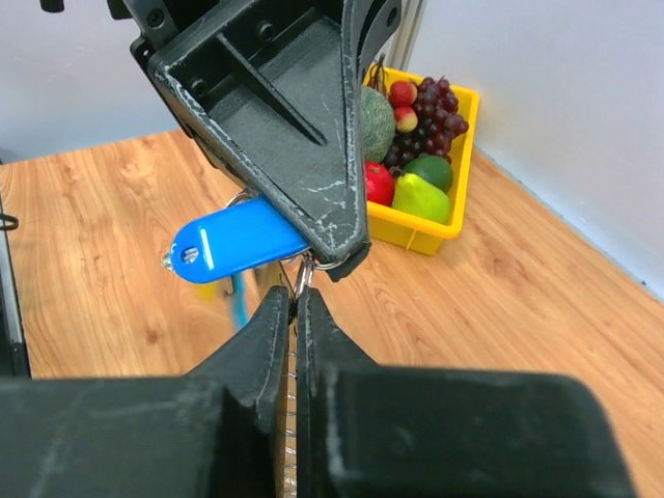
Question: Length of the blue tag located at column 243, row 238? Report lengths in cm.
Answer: 3.8 centimetres.

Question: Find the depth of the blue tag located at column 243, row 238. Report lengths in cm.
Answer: 13.3 centimetres.

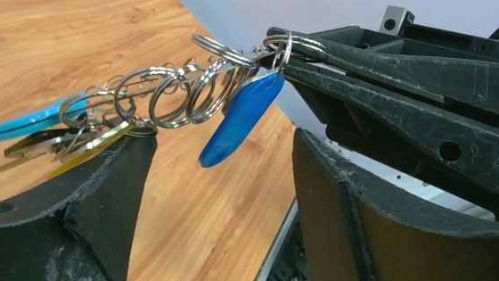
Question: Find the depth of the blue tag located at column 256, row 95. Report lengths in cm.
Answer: 13.2 centimetres.

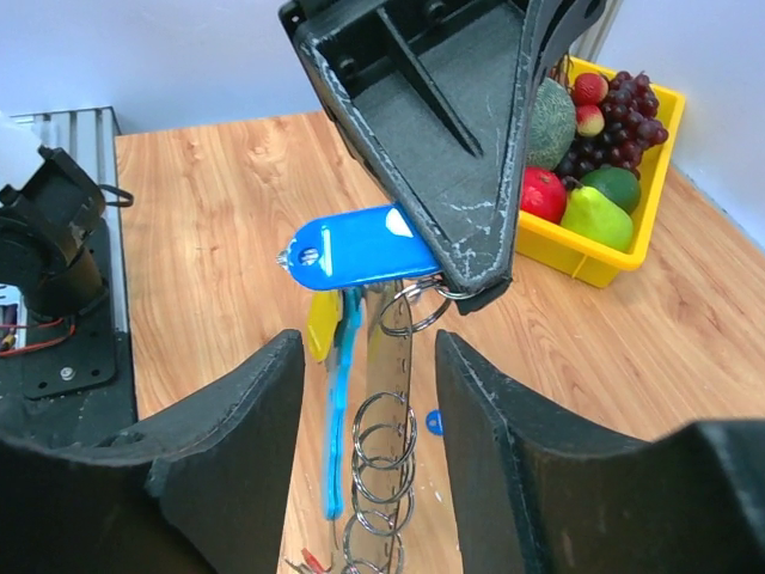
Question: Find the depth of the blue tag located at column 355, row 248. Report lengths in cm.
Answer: 13.7 centimetres.

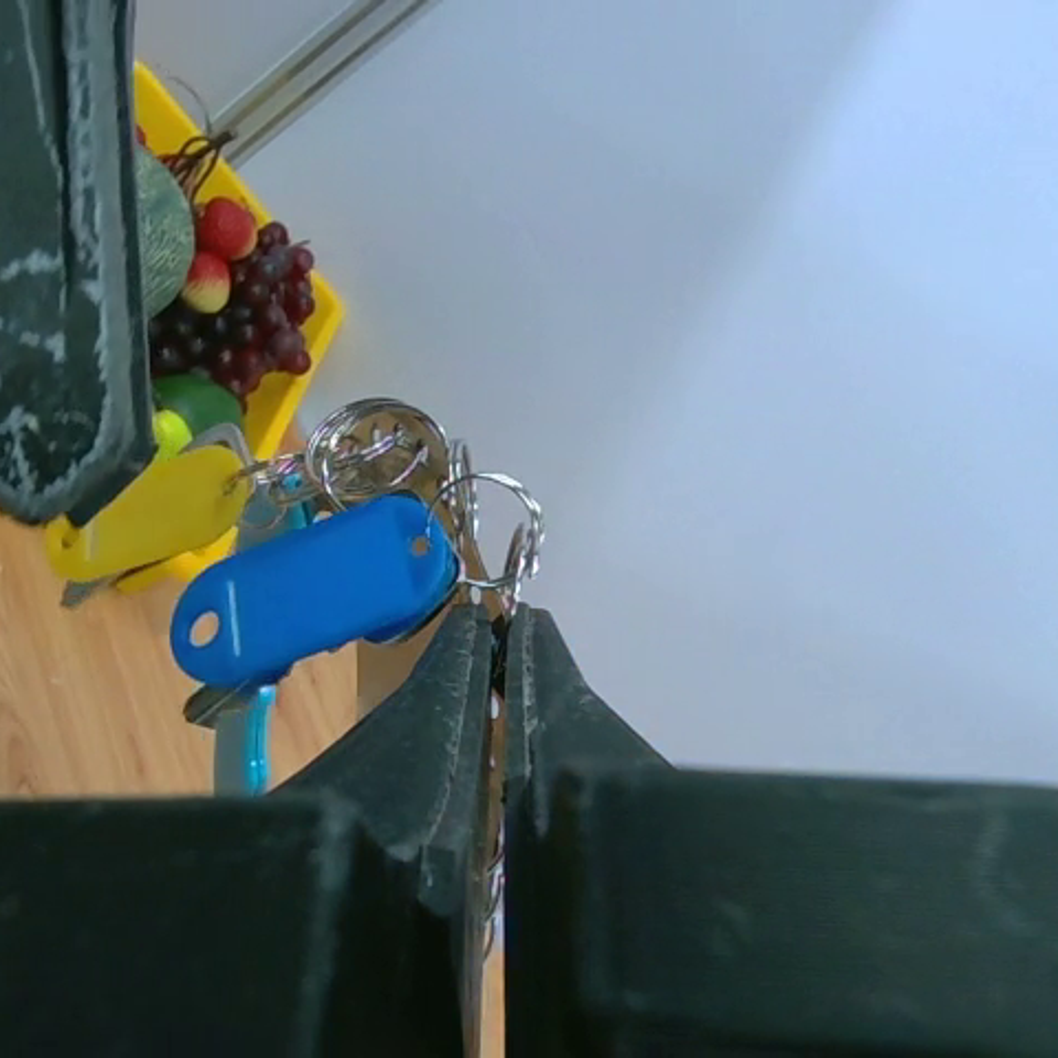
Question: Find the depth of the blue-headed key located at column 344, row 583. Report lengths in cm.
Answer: 14.8 centimetres.

